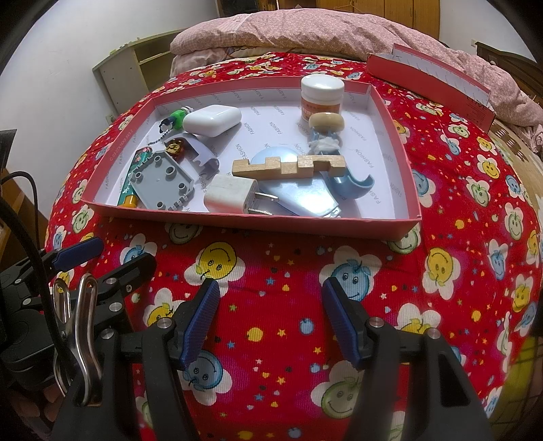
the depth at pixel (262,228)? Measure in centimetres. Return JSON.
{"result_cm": 13.0}
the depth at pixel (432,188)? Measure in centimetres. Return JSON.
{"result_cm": 14.1}
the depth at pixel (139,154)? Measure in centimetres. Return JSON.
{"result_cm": 18.3}
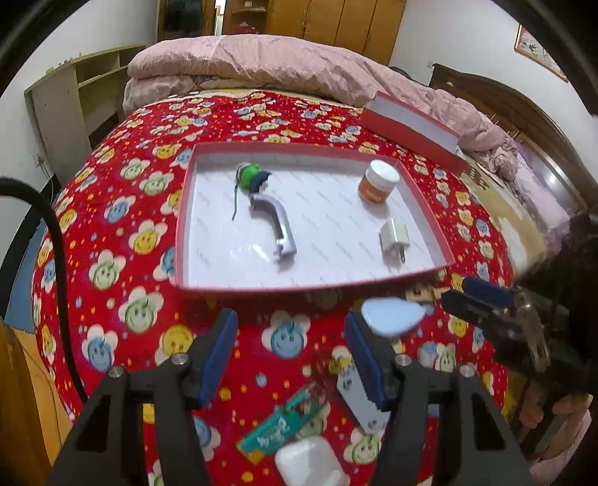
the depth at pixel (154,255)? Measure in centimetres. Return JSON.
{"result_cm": 18.6}
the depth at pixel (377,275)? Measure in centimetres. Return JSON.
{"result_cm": 22.0}
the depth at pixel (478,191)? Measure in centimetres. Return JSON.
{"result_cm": 45.7}
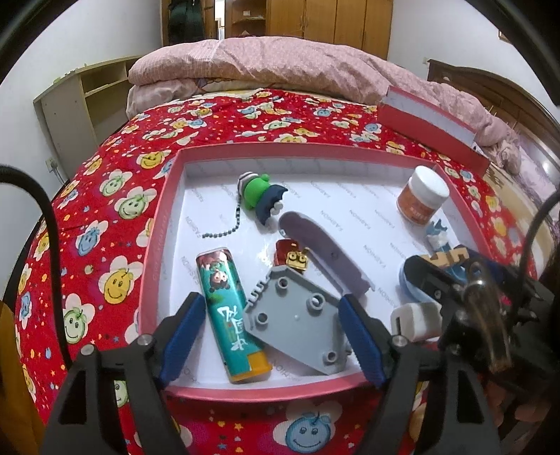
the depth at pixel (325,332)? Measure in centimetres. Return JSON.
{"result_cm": 11.4}
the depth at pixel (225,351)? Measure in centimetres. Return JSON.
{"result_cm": 9.8}
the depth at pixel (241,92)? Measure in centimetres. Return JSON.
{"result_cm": 53.7}
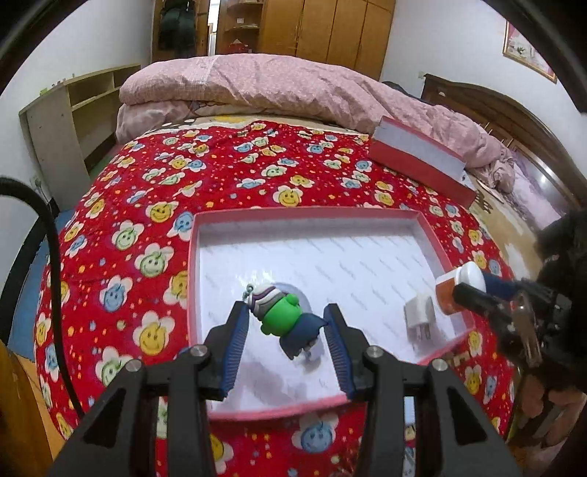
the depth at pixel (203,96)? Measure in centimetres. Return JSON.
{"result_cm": 52.4}
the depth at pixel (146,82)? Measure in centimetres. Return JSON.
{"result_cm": 44.9}
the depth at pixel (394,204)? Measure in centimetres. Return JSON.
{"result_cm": 31.6}
